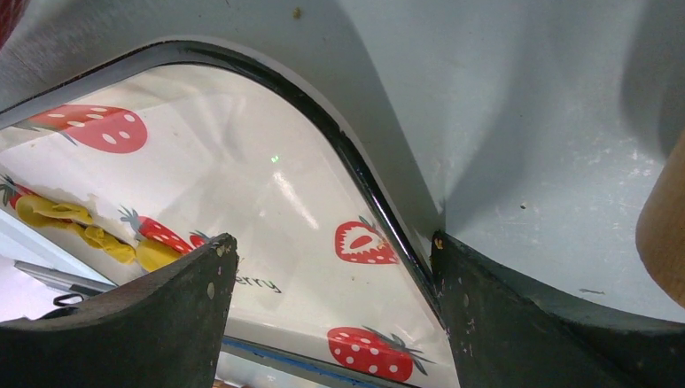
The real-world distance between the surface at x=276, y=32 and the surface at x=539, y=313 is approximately 9.1 cm.
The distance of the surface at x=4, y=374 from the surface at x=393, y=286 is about 15.4 cm.
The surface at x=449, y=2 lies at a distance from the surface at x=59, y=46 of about 14.1 cm.
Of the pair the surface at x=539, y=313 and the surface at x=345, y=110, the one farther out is the surface at x=345, y=110.
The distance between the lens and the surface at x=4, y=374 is 4.8 cm.
